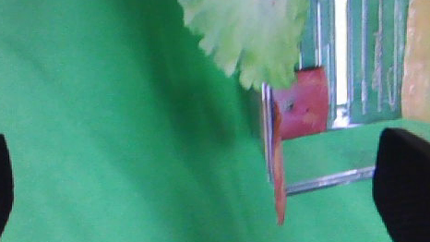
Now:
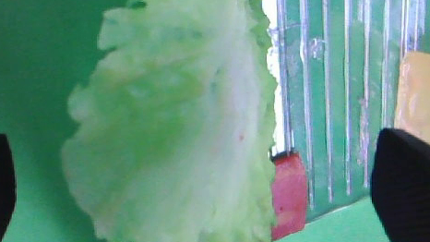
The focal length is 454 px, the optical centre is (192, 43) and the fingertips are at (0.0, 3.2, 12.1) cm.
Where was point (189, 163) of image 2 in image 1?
[238, 2]
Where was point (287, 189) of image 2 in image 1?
[312, 94]
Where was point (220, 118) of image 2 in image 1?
out of view
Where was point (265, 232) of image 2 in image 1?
[285, 78]
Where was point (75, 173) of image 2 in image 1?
out of view
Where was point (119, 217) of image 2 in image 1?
[197, 17]
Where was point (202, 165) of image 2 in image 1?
[246, 6]
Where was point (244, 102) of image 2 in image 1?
out of view
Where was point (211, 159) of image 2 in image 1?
[252, 5]
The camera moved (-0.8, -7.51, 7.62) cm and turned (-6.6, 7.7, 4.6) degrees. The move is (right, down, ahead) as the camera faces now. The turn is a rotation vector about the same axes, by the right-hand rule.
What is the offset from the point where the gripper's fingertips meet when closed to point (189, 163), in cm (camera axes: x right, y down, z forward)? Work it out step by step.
Match in image 1: (238, 2)
Lens distortion: small
With the camera's turn undone = (238, 2) rotated by (6.6, -7.7, -4.6) degrees = (171, -52)
Parallax in y = -52 - 163 = -215 px
Pixels from centre = -52 - 43 = -95 px
Depth = (focal length * move down - pixels from centre * move ahead) / parallax = (454 * (-7.51) - (-95) * 7.62) / (-215) = (-3409.54 - (-723.9)) / (-215) = -2685.64 / (-215) = 12.5 cm
Right of the camera = (x - centre x) * depth / focal length = (189 - 192) * 12.5 / 454 = -0.1 cm
Down from the camera = (y - centre y) * depth / focal length = (163 - 43) * 12.5 / 454 = 3.3 cm
From the fingertips = (right, down, depth) - fingertips = (-0.1, 3.3, 12.5) - (0.0, 3.2, 12.1) = (-0.1, 0.1, 0.4) cm
If I closed now, would that point be between the fingertips? yes
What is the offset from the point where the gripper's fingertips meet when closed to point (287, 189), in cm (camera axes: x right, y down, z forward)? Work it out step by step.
Match in image 1: (312, 94)
Lens distortion: small
With the camera's turn undone = (312, 94) rotated by (6.6, -7.7, -4.6) degrees = (250, 34)
Parallax in y = 34 - 189 = -155 px
Pixels from centre = 34 - 43 = -9 px
Depth = (focal length * move down - pixels from centre * move ahead) / parallax = (454 * (-7.51) - (-9) * 7.62) / (-155) = (-3409.54 - (-68.58)) / (-155) = -3340.96 / (-155) = 21.6 cm
Right of the camera = (x - centre x) * depth / focal length = (287 - 192) * 21.6 / 454 = 4.5 cm
Down from the camera = (y - centre y) * depth / focal length = (189 - 43) * 21.6 / 454 = 6.9 cm
From the fingertips = (right, down, depth) - fingertips = (4.5, 6.9, 21.6) - (0.0, 3.2, 12.1) = (4.5, 3.7, 9.5) cm
If I closed now, would that point be between the fingertips? no
